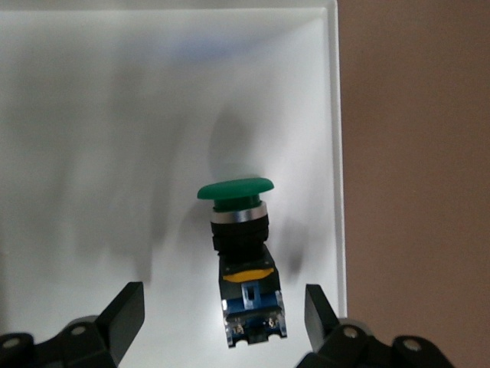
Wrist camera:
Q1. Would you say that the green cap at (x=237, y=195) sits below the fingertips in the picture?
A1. no

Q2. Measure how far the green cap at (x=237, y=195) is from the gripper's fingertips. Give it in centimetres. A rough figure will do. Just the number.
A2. 6

